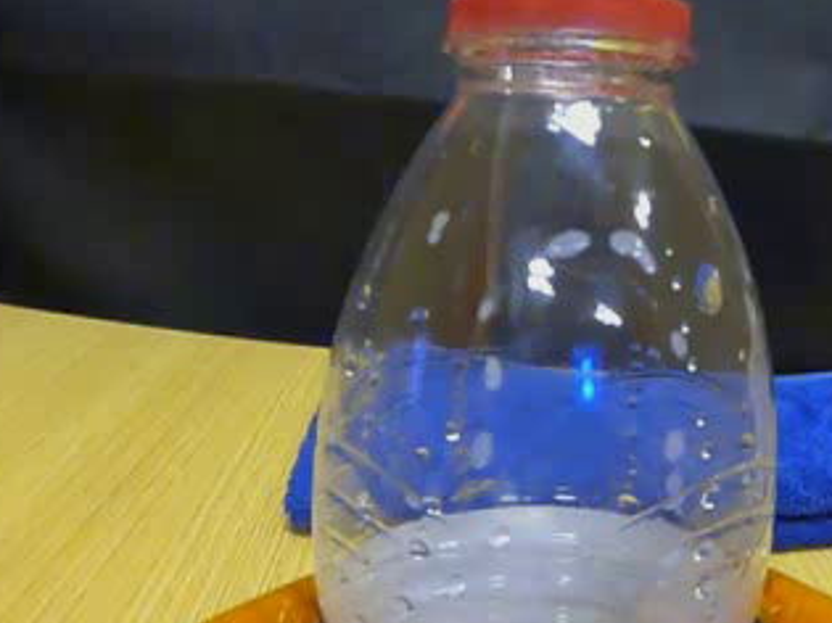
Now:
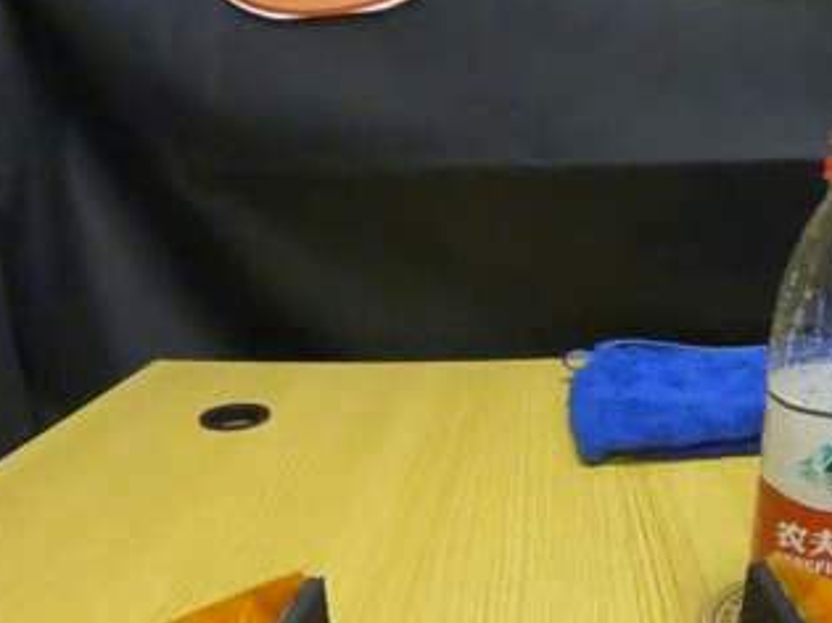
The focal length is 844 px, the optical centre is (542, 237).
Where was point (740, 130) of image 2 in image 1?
hidden
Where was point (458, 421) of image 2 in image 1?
[166, 416]
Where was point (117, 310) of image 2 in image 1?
out of view
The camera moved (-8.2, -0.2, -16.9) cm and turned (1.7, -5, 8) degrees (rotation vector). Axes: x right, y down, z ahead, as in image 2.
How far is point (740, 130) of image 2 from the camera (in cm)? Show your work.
In image 1: hidden, so can't triangulate
Depth: about 61.3 cm
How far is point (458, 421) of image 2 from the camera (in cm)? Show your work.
In image 1: (166, 416)
Lens distortion: too large to triangulate
Depth: about 54.3 cm
